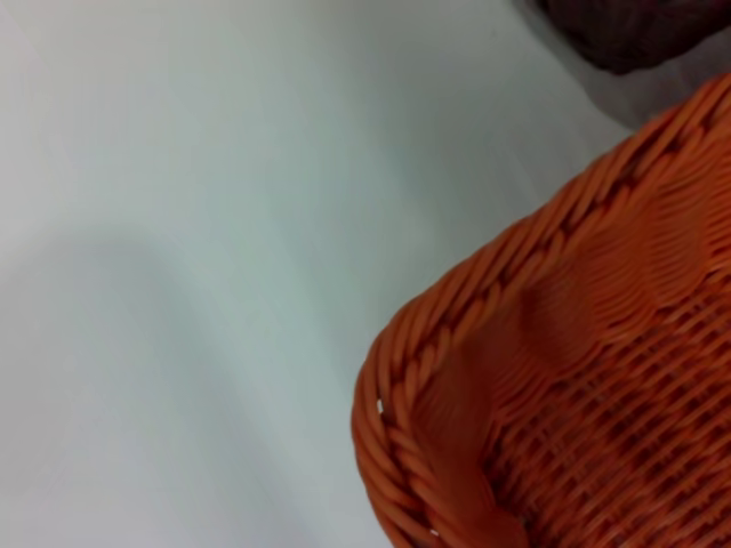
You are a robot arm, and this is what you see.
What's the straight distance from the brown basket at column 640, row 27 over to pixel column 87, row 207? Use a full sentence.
The brown basket at column 640, row 27 and pixel column 87, row 207 sit about 211mm from each other.
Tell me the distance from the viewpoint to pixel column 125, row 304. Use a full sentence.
The scene depth at pixel column 125, row 304 is 259mm.
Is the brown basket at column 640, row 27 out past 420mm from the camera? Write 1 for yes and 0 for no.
0
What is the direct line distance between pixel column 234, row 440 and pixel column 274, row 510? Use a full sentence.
Measured point to point, pixel column 234, row 440 and pixel column 274, row 510 are 28mm apart.
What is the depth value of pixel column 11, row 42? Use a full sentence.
Measured from the camera, pixel column 11, row 42 is 291mm away.
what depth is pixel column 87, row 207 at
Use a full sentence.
Relative to the camera, pixel column 87, row 207 sits at a depth of 270mm.
